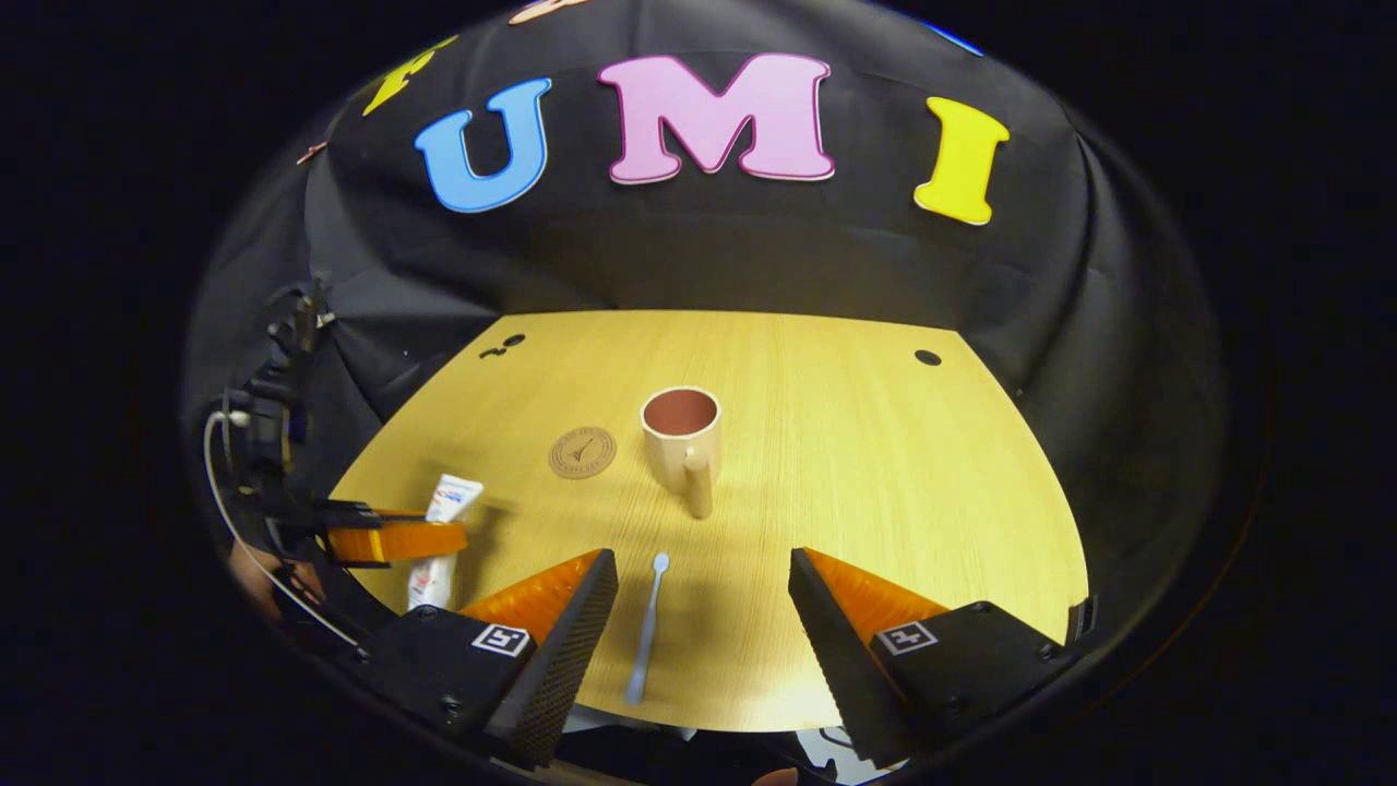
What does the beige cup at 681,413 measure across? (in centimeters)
6.5 centimeters
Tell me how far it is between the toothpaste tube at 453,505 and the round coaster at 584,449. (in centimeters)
20.2 centimeters
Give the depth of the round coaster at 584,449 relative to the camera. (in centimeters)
42.0 centimeters
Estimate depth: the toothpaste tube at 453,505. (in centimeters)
23.0 centimeters
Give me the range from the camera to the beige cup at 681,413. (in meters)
0.369 meters
